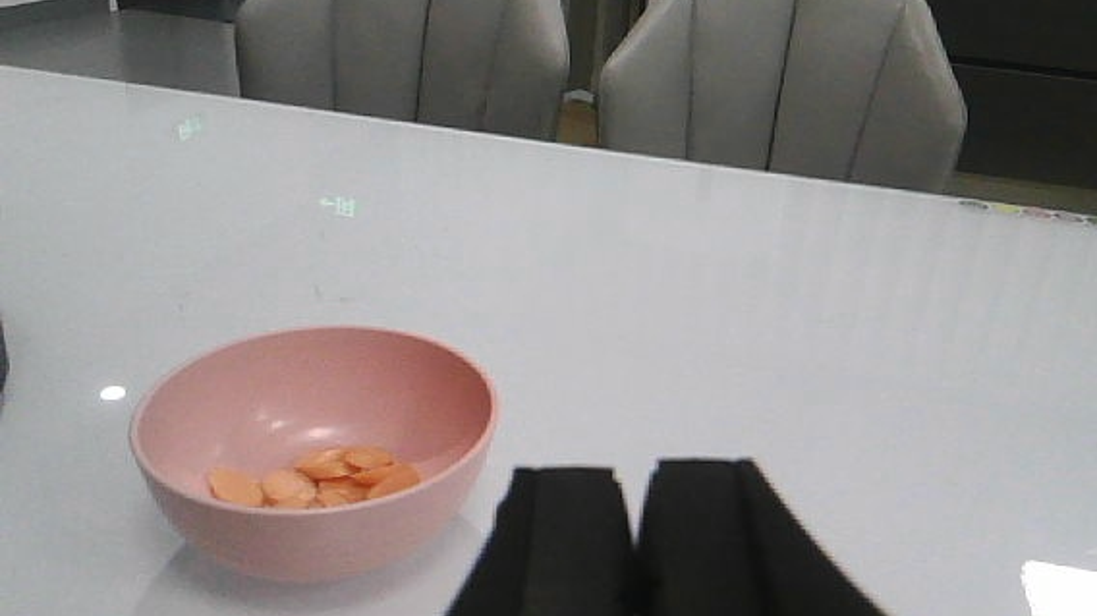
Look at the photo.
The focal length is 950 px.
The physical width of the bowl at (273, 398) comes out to 13 cm.
